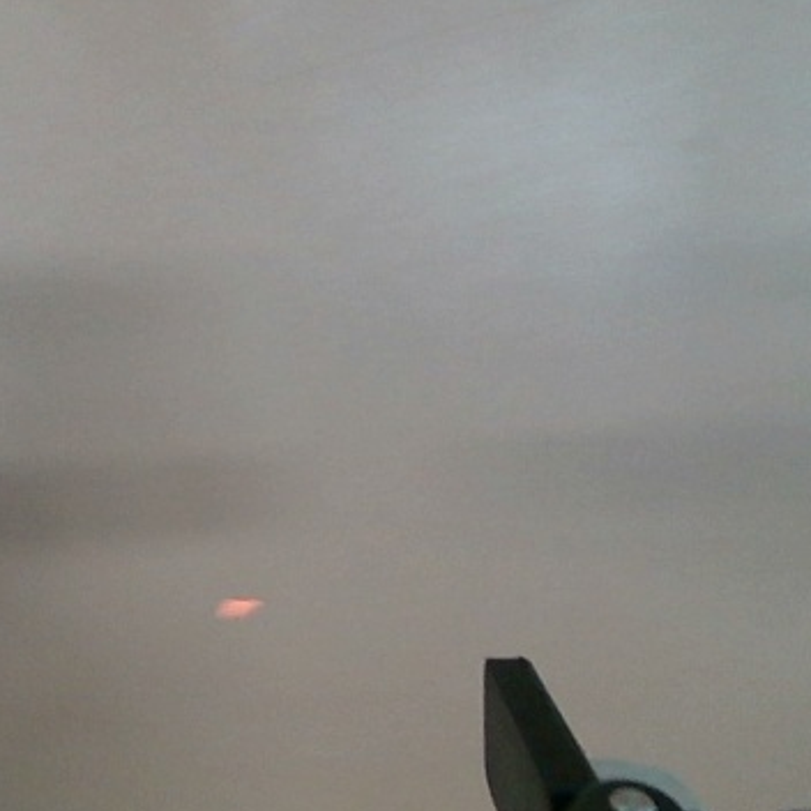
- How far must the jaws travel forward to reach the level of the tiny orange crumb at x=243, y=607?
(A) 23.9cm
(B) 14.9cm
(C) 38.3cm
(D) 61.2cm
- A
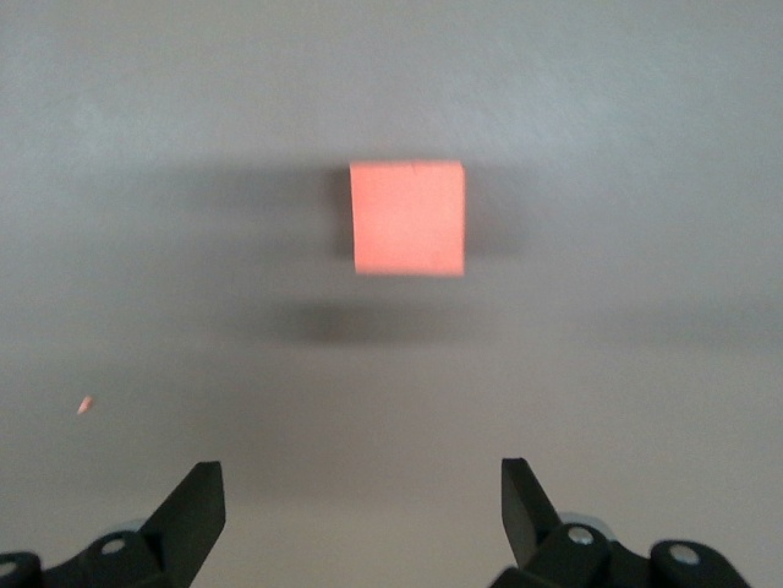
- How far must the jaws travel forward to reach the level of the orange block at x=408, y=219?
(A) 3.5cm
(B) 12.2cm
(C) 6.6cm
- B
